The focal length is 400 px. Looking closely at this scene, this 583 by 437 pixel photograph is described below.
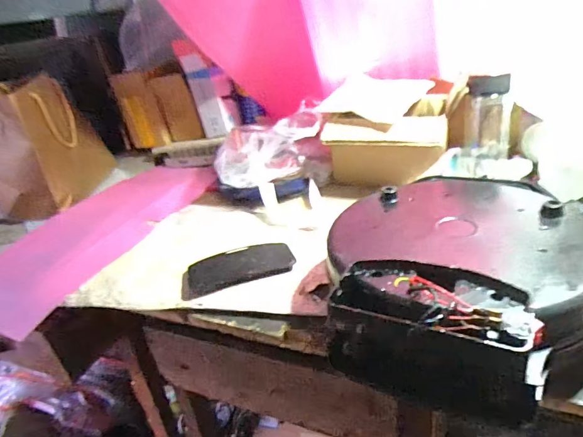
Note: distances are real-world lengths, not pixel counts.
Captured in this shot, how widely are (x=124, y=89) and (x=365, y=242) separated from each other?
0.875m

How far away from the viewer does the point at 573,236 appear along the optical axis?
41.9 centimetres

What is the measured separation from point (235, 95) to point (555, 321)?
0.866m

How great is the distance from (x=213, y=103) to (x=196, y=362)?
614 millimetres

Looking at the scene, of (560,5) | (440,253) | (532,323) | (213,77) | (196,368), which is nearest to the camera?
(532,323)

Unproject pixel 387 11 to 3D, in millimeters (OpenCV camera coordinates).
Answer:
(192, -412, 791)

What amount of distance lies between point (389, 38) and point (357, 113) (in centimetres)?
21.2

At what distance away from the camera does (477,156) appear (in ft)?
2.336

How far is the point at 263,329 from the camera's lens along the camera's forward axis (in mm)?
495

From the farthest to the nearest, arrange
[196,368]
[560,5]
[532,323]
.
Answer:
[560,5] > [196,368] > [532,323]

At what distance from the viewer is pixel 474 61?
823mm

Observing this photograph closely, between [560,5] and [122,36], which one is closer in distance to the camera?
[560,5]

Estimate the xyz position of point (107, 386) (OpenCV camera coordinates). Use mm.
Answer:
(-556, 508, 1203)

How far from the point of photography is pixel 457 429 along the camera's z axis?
1.541ft

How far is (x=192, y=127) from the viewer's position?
1.131m

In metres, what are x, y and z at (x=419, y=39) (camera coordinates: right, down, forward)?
(0.264, -0.370, 0.821)

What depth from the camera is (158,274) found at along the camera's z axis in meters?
0.638

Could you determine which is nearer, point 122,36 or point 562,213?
point 562,213

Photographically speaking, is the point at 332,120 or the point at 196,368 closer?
the point at 196,368

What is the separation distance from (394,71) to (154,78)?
0.611 meters

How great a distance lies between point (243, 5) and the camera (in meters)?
0.767

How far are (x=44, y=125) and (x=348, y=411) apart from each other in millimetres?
848

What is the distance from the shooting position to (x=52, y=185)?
34.93 inches
